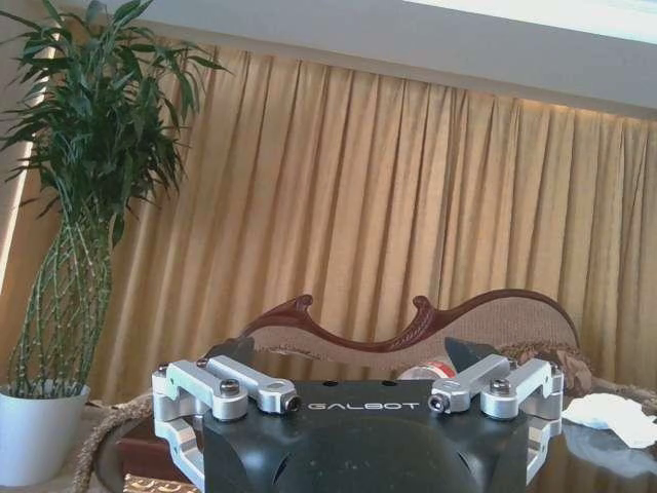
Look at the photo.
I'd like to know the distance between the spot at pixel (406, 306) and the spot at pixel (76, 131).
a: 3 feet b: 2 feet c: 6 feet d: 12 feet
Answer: c
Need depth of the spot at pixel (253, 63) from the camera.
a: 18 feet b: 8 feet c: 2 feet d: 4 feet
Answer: b
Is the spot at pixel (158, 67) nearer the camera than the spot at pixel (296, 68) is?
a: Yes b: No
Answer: a
